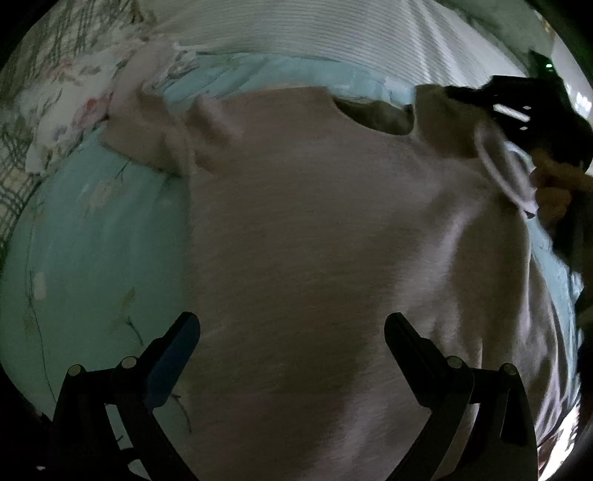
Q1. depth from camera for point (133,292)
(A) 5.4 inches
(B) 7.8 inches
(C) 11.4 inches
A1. A

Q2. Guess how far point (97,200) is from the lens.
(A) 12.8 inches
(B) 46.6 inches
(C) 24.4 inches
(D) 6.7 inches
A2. D

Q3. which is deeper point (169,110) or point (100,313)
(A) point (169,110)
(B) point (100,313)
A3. A

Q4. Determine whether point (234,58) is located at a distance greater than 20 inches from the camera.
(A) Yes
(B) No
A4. B

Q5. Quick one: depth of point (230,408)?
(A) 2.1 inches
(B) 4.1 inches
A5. B

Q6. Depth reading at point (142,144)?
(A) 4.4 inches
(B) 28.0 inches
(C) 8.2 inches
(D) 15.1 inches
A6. C

